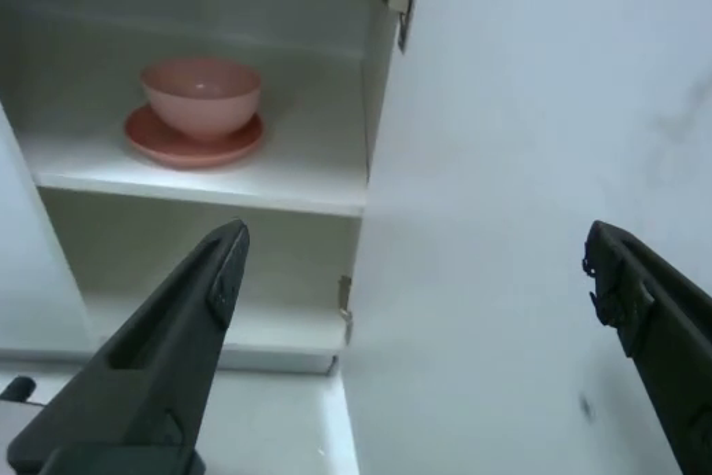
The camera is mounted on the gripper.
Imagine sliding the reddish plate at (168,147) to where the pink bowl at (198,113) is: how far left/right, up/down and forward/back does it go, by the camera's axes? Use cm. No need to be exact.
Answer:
Right: 4 centimetres; up: 4 centimetres; back: 1 centimetre
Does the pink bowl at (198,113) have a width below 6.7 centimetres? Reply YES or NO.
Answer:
NO
